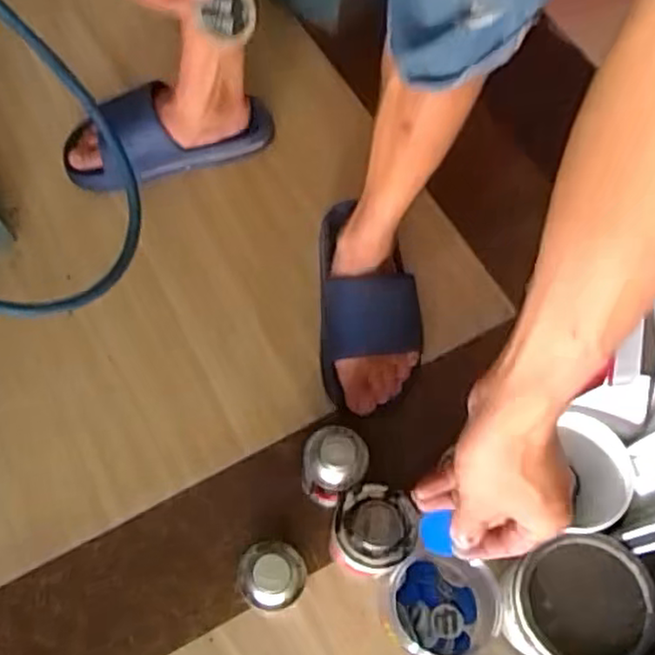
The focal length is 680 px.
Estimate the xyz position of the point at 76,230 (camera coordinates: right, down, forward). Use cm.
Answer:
(-34.1, -13.2, 91.3)

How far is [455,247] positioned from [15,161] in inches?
24.86

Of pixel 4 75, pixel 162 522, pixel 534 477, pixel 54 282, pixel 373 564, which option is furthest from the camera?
pixel 4 75

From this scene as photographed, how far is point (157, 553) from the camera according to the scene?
723 millimetres

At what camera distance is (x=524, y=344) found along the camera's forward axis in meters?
0.38

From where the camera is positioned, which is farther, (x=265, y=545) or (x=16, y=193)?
(x=16, y=193)

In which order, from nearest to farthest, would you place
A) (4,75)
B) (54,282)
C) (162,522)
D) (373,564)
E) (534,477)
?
(534,477), (373,564), (162,522), (54,282), (4,75)

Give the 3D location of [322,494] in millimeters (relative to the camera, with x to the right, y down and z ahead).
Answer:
(-6, 179, 712)

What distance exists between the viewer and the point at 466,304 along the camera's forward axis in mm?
900

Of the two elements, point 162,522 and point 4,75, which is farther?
point 4,75

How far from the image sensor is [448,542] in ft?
1.58

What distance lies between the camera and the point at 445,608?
0.70 meters

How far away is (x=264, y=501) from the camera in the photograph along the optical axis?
0.76 m

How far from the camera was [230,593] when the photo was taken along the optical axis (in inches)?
27.91

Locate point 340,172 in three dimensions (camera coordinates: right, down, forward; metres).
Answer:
(0.016, -0.213, 0.972)

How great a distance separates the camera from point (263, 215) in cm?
95.1

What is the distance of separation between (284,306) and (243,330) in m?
0.06

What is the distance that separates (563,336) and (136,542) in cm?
55.5

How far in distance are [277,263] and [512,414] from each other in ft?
1.86

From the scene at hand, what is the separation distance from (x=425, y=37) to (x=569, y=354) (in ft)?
1.13

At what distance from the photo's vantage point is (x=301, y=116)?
1012 mm

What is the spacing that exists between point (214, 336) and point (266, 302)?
82 millimetres

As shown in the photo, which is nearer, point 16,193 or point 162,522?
point 162,522
